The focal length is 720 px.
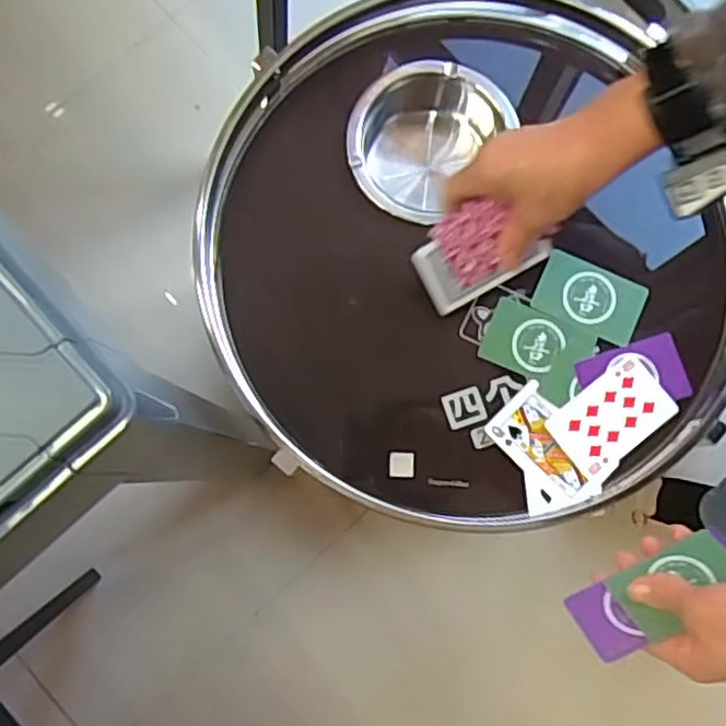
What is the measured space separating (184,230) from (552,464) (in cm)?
81.3

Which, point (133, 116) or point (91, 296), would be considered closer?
point (91, 296)

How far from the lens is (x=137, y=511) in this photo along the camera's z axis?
1.062m

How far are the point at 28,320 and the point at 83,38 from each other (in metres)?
1.091

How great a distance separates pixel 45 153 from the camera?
117.8 cm

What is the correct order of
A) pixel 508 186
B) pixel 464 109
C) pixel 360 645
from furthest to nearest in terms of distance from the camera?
pixel 360 645
pixel 464 109
pixel 508 186

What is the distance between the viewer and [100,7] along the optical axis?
1212mm

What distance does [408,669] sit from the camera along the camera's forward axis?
1143 mm

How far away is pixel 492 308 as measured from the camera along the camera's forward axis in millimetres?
597

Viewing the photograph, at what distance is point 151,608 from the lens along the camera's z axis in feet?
3.524

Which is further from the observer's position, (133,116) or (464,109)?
(133,116)

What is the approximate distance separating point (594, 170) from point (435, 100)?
0.265 metres

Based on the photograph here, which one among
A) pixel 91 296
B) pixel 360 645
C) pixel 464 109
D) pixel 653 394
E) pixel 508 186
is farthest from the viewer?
pixel 360 645

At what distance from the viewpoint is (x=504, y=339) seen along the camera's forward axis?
23.34 inches

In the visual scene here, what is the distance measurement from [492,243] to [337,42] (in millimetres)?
234

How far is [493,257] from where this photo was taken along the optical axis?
21.82 inches

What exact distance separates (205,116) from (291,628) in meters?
0.859

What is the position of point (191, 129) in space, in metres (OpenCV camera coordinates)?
(-0.292, -0.398, 1.224)

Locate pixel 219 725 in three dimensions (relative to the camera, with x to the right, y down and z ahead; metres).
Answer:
(-0.215, 0.542, 1.073)

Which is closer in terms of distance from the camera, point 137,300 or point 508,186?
point 508,186

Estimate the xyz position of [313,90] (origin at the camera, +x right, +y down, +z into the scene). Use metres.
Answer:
(-0.045, -0.246, 0.647)

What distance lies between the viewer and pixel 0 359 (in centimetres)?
31.1

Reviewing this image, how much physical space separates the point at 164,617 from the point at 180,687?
0.348ft
